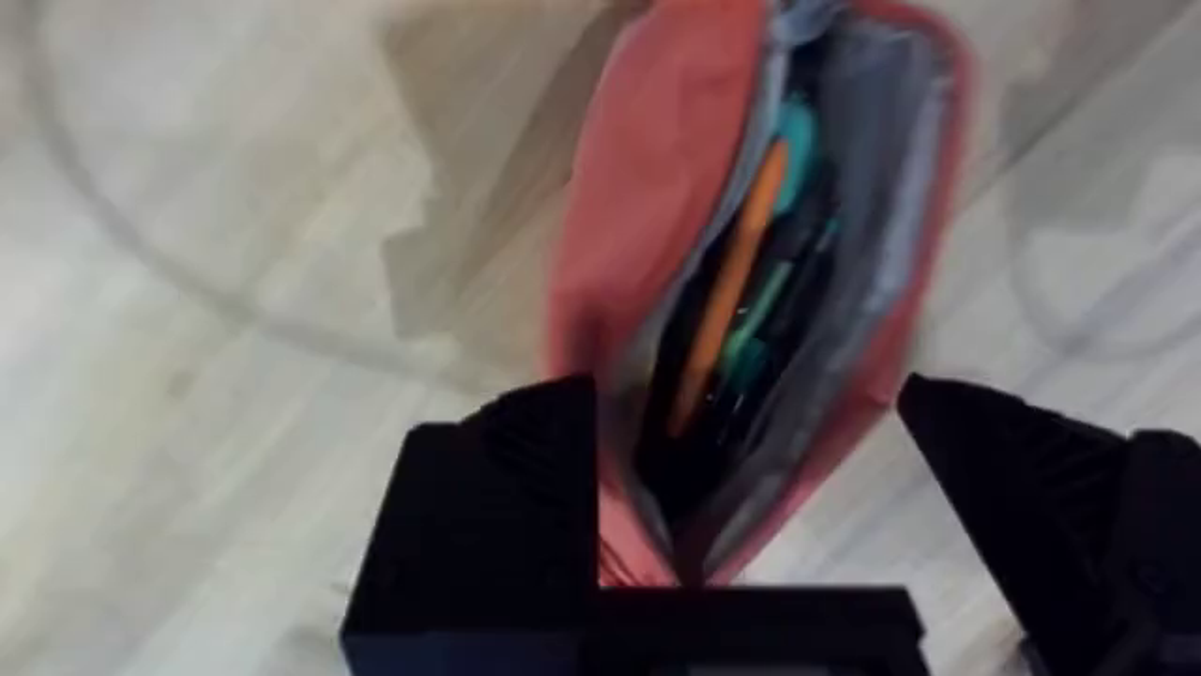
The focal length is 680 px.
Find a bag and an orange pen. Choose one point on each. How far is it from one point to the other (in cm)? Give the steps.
Bag: at (710, 57), depth ≈ 17.6 cm
Orange pen: at (753, 222), depth ≈ 22.3 cm
Offset in the image plane ≈ 4.1 cm
Depth offset = 22.3 - 17.6 = 4.7 cm
Straight-line distance = sqrt(offset in the image plane^2 + depth offset^2) = sqrt(4.1^2 + 4.7^2) = 6.2 cm
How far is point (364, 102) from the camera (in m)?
0.226
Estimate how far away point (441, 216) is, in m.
0.247
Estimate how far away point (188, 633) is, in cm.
30.2
